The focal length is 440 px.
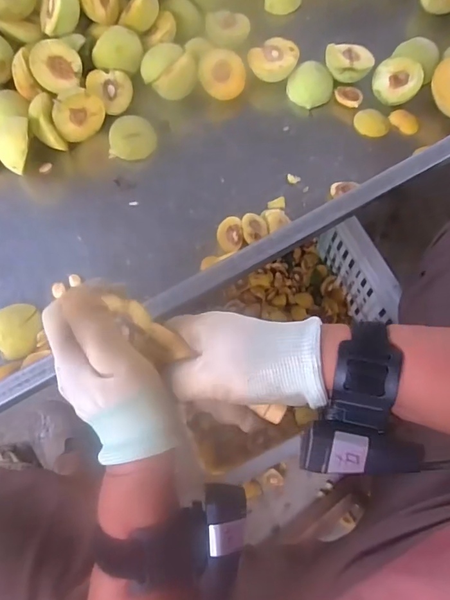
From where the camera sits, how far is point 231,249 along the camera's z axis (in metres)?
0.476

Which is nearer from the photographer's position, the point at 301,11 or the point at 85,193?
the point at 85,193

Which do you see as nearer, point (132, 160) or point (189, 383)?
point (189, 383)

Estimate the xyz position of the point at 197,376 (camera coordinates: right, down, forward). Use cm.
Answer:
(-1.8, 5.0, 28.7)

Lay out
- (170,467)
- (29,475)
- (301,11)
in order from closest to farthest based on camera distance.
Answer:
(170,467)
(29,475)
(301,11)

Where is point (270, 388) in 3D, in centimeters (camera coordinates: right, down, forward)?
(2.8, 5.4, 27.1)

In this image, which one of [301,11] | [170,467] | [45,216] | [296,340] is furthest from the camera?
[301,11]

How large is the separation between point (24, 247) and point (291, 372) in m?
0.373

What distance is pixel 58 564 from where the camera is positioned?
1.055 feet

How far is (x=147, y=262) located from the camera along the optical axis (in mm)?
488

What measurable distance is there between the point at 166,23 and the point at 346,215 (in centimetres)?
37.1

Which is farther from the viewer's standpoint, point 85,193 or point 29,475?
point 85,193

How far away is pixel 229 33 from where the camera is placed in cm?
58.9

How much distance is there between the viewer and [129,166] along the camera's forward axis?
0.542 meters

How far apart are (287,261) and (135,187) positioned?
321 millimetres

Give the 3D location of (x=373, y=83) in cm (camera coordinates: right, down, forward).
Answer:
(18.7, -27.2, 55.4)

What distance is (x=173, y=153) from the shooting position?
0.549 metres

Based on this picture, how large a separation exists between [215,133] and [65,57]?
200 mm

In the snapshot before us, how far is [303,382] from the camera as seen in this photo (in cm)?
26.4

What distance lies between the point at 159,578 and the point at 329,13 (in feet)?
2.408

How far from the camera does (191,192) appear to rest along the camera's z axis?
52.3 centimetres

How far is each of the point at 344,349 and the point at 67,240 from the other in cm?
36.4

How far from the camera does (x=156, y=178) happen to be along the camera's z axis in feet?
1.748
